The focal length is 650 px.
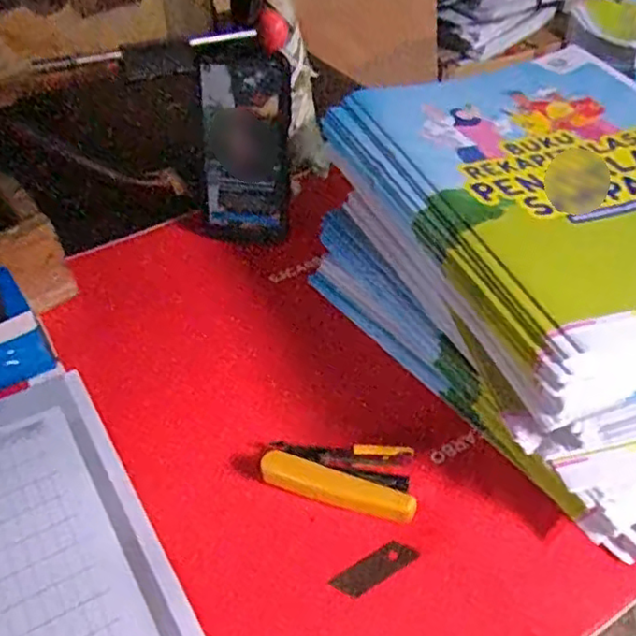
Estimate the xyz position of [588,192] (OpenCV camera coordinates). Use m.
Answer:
(0.187, -0.087, 0.449)

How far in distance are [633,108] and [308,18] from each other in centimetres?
94.9

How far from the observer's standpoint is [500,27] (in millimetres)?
1662

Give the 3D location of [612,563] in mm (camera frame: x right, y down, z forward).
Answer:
(174, 145, 385)

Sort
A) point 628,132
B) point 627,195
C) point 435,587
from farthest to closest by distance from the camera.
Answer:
point 628,132
point 627,195
point 435,587

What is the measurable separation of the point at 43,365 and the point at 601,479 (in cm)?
40.6

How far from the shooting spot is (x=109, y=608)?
0.373 m

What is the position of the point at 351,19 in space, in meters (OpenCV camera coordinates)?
(0.071, -0.643, 1.398)

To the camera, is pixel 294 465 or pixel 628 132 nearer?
pixel 294 465

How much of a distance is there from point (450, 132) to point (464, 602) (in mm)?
335

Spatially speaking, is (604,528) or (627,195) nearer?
(604,528)

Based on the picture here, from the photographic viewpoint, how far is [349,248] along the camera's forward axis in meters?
0.537

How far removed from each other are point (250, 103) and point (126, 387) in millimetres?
256

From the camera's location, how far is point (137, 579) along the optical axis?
15.23 inches

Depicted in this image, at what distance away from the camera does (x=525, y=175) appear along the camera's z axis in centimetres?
46.6

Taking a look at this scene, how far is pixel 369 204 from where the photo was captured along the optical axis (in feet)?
1.691

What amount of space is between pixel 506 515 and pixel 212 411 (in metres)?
0.254

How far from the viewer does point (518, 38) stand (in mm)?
1687

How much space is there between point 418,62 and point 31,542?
57.77 inches

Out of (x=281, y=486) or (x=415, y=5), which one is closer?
(x=281, y=486)

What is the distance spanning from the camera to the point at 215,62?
51.2cm

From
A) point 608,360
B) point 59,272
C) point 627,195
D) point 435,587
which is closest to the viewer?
point 608,360

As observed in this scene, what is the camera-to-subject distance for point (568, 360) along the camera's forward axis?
0.335m
